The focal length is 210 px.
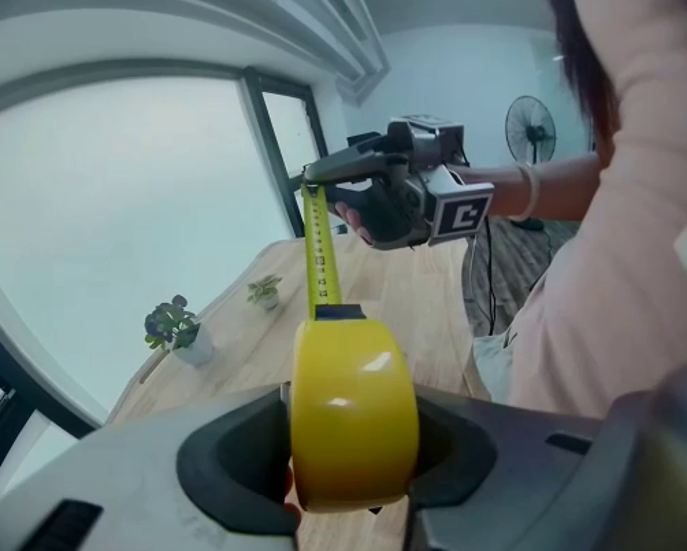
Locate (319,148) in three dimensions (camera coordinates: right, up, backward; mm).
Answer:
(-235, 1318, -1951)

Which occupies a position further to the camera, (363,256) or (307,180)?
(363,256)

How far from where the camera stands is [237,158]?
1086 millimetres

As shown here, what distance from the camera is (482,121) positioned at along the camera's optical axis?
2.036m

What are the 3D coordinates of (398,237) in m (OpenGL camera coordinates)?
(0.059, 0.040, -0.215)

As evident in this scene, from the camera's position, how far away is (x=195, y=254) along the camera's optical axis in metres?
0.870

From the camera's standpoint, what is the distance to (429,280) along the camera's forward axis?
1.519ft

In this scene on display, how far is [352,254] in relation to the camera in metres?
0.649

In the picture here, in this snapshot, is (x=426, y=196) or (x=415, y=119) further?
(x=415, y=119)

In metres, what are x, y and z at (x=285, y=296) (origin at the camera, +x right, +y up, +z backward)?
(-0.154, -0.056, -0.531)

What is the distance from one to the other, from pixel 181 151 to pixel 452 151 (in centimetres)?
114.9

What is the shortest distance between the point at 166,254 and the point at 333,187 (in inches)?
36.21

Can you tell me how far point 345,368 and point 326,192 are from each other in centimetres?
19.8

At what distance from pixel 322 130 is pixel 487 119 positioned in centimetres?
212.7

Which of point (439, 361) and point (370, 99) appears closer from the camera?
point (439, 361)

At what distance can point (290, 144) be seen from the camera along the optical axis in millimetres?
1534

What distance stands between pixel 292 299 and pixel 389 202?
0.373m

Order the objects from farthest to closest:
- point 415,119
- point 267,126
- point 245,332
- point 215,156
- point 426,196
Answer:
point 267,126
point 215,156
point 245,332
point 415,119
point 426,196

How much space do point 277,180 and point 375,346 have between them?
1.559m

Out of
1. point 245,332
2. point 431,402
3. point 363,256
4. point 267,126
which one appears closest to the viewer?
point 431,402

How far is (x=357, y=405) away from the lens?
2.53 inches

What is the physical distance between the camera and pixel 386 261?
1.870ft

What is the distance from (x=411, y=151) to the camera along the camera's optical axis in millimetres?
188
